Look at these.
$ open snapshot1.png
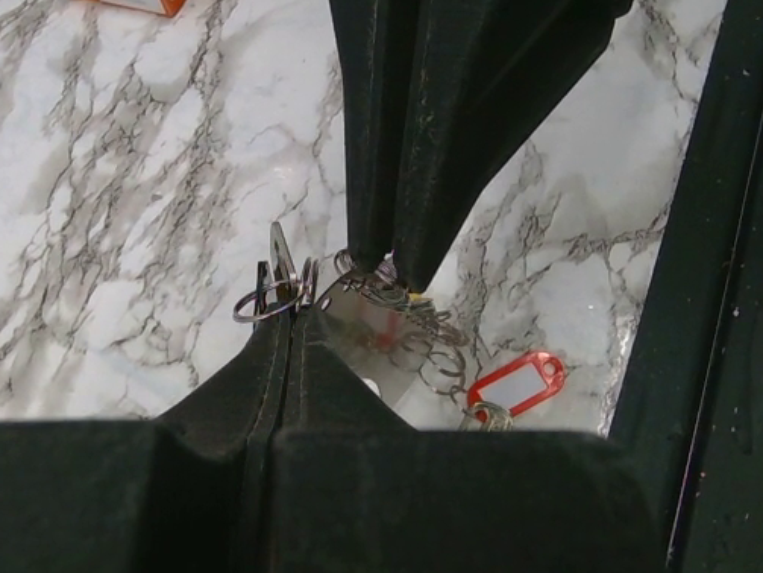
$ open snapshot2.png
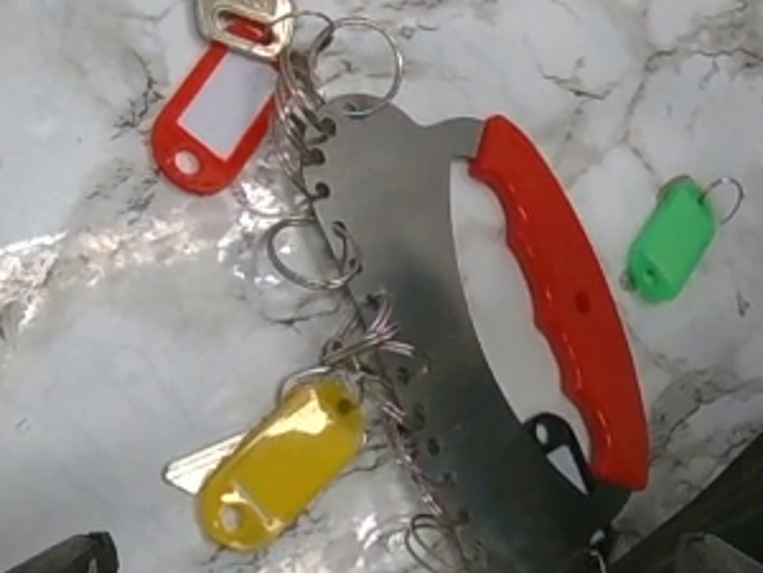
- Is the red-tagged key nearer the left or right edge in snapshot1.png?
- Right
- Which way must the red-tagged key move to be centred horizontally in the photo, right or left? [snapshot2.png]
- Right
